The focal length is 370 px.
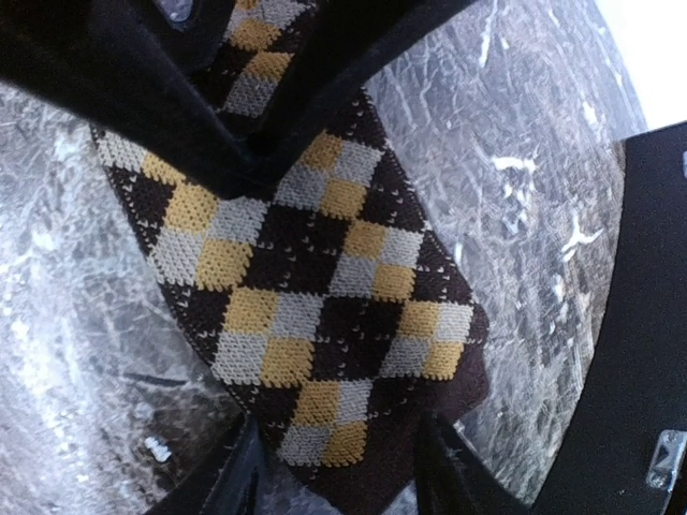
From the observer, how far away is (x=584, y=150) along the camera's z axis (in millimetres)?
197

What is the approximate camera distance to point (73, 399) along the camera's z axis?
2.85 inches

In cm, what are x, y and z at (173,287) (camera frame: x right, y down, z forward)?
(-3.7, 0.7, 7.9)

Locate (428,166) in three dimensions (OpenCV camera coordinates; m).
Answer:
(0.034, -0.032, 0.128)

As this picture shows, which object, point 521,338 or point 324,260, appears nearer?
point 324,260

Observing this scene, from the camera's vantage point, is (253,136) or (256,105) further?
(256,105)

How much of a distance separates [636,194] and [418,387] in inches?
10.28

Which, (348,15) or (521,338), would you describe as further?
(521,338)

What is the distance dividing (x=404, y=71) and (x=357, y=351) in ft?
0.33

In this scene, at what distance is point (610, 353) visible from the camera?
0.18m

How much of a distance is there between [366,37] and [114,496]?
0.12 meters

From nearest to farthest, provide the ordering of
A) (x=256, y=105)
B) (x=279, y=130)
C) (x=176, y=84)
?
(x=176, y=84) < (x=279, y=130) < (x=256, y=105)

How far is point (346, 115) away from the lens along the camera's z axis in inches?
3.96

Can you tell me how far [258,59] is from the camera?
9.3 cm

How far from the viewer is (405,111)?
0.407 feet

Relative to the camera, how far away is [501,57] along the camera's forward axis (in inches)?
6.22

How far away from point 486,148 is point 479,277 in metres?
0.06

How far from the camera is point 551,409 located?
0.17m

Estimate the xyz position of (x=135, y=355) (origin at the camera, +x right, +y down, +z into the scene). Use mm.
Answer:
(-50, 25, 81)

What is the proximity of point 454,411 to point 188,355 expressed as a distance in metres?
0.09

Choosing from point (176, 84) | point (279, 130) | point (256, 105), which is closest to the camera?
point (176, 84)

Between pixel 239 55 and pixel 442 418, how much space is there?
110mm

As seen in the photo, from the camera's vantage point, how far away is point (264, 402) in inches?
3.22
